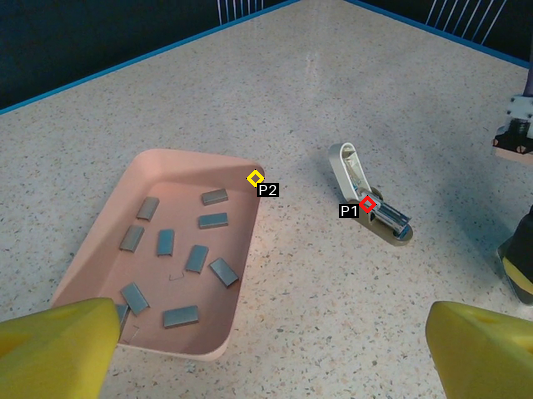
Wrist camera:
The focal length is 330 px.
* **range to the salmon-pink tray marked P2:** 319 millimetres
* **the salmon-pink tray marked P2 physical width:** 131 millimetres
